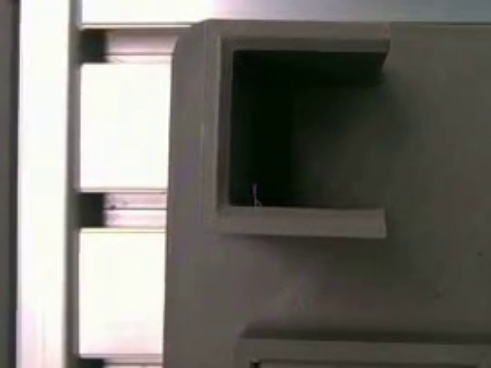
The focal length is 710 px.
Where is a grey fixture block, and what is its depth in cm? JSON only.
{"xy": [273, 72], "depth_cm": 14.9}
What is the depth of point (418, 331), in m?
0.162
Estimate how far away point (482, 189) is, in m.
0.163
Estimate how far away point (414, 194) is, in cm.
16.3
